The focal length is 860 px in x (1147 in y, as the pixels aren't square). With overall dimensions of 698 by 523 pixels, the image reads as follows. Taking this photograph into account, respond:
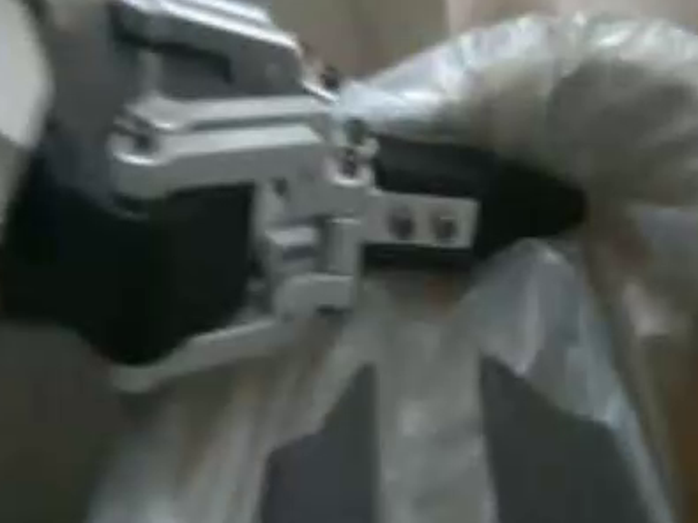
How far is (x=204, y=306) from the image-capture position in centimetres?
18.0

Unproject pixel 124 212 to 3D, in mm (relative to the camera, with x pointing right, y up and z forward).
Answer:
(-42, 7, 166)

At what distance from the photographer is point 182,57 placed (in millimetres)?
189

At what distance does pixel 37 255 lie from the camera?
0.558ft

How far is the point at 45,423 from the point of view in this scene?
553 mm

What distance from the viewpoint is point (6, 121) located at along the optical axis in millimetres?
159

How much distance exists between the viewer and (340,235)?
193 millimetres

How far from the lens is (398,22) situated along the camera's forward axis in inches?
14.58

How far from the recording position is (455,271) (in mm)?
202

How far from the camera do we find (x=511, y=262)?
0.201 metres
